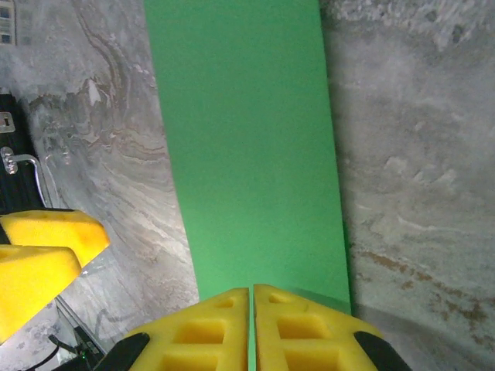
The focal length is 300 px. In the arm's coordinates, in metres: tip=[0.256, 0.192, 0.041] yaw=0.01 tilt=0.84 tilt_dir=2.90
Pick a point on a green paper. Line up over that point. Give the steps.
Green paper: pixel (241, 73)
Spot straight below the gripper: (298, 272)
Error right in the picture ≈ -0.025 m
Error up in the picture ≈ 0.070 m
Picture right, in the arm's axes = (cos(yaw), sin(yaw)) = (cos(0.01), sin(0.01)) = (1.000, 0.010)
Picture up, in the arm's axes = (-sin(yaw), cos(yaw)) = (-0.010, 1.000)
Move = error right × picture right + error up × picture up = -0.025 × (1.000, 0.010) + 0.070 × (-0.010, 1.000) = (-0.026, 0.070) m
Goal = tip + move = (0.256, 0.192) + (-0.026, 0.070) = (0.230, 0.262) m
Distance to move = √((-0.026)² + 0.070²) = 0.075 m
Already lined up (within 0.02 m)? 0.075 ≥ 0.02, so no
